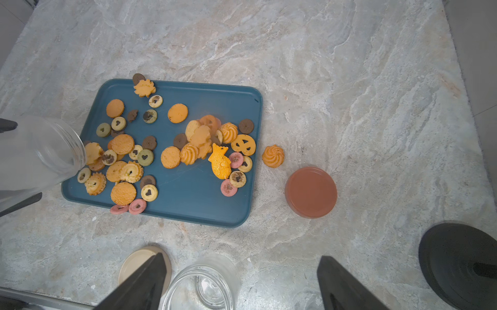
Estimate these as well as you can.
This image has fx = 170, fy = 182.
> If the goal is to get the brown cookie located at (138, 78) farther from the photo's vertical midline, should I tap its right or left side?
right
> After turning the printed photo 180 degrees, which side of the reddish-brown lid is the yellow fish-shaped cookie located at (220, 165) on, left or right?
right
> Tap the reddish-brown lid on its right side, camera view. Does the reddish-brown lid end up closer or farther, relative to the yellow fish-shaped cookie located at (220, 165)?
closer
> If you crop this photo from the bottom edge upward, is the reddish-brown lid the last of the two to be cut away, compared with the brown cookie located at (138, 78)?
no
